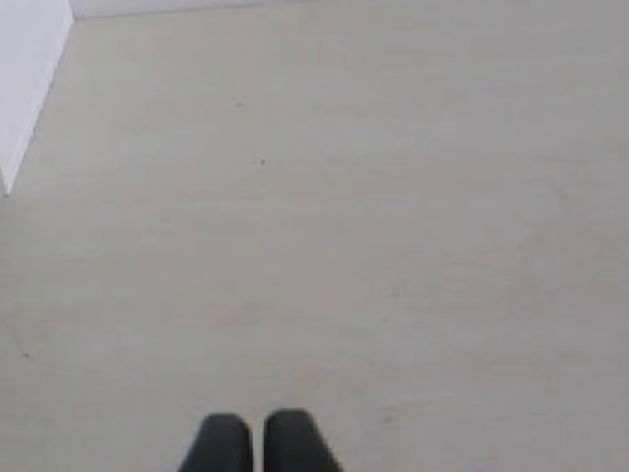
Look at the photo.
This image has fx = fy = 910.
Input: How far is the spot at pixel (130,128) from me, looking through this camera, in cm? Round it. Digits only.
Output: 53
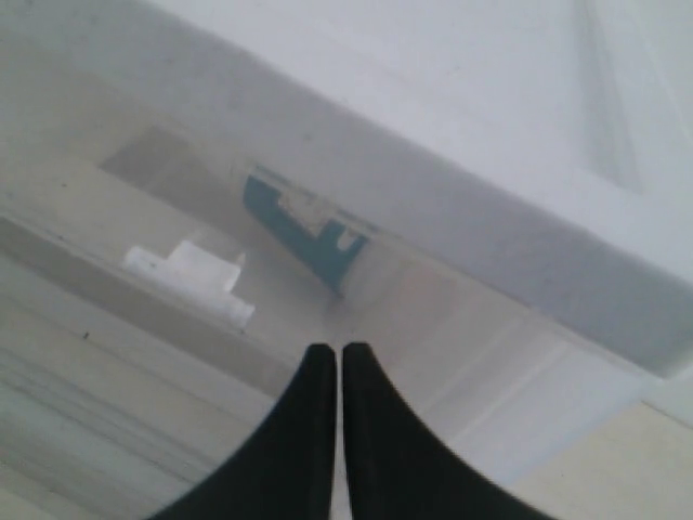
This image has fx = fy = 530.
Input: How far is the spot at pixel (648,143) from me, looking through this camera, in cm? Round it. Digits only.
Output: 12
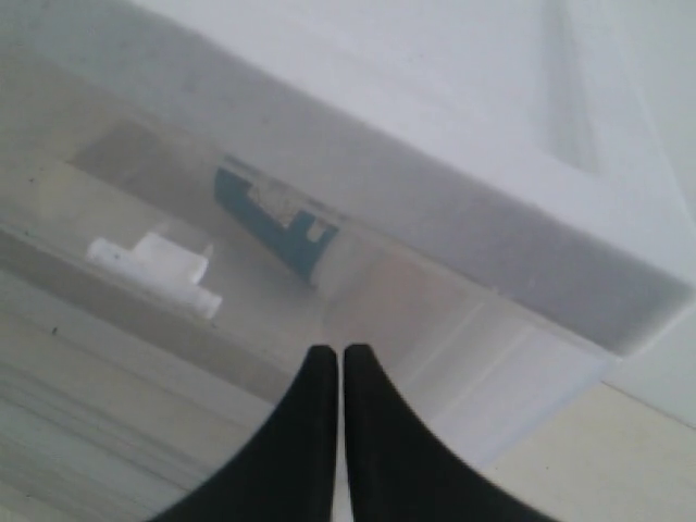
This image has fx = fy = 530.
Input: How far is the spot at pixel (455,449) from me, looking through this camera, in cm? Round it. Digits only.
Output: 14
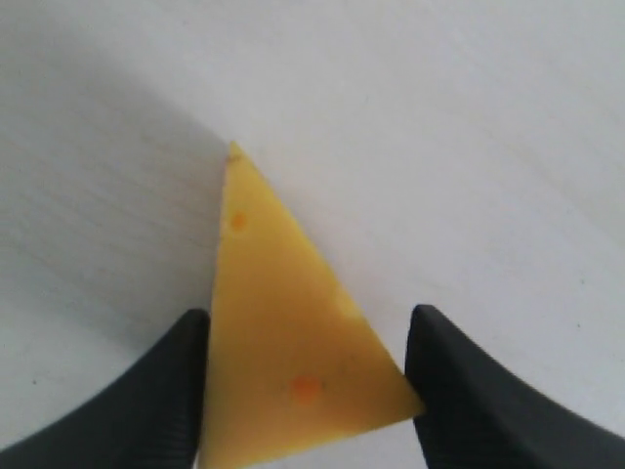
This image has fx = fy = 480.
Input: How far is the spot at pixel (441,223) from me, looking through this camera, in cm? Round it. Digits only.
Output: 14
